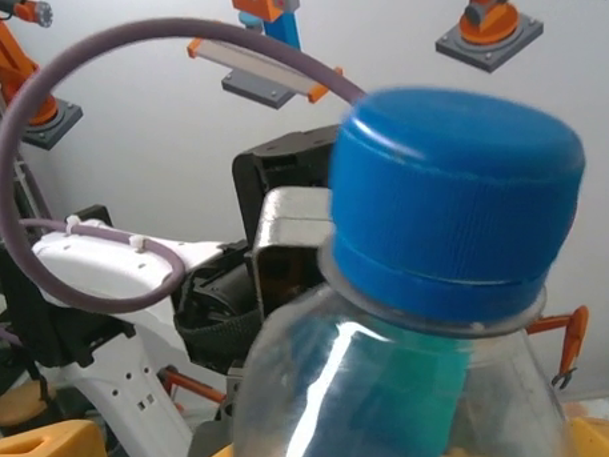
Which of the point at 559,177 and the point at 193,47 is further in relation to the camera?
the point at 193,47

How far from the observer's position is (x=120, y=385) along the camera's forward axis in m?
0.473

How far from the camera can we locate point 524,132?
0.061m

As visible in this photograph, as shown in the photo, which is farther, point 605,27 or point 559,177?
point 605,27

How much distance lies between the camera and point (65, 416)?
79.5 cm

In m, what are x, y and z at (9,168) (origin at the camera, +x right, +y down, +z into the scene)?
(-0.099, -0.020, 0.182)

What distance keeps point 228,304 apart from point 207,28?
133mm

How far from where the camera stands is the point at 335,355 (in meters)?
0.074

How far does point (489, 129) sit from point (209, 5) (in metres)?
0.633

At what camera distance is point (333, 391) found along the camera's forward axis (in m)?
0.073

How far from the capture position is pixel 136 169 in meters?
0.718

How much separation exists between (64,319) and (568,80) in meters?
0.608

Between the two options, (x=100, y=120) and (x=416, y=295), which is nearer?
(x=416, y=295)

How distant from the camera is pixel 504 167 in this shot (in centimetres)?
5.6

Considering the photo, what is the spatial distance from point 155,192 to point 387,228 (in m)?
0.702

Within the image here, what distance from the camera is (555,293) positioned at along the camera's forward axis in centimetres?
74.2

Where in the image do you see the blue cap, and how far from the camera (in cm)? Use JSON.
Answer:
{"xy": [453, 197], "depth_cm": 5.7}

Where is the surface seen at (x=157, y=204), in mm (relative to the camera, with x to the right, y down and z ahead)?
(-201, -32, 736)
